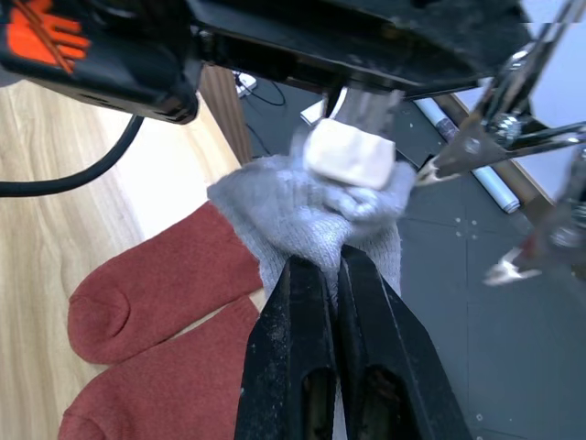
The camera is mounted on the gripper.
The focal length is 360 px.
Question: What's the depth of the spot at (x=204, y=137) in this frame? In cm, please.
Answer: roughly 35.0 centimetres

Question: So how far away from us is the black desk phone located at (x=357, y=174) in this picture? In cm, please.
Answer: no black desk phone in view

Question: Give me the range from the camera to the spot at (x=113, y=235). In cm, please.
Answer: roughly 30.4 centimetres

Question: grey sock visible? (Y/N)
Answer: Y

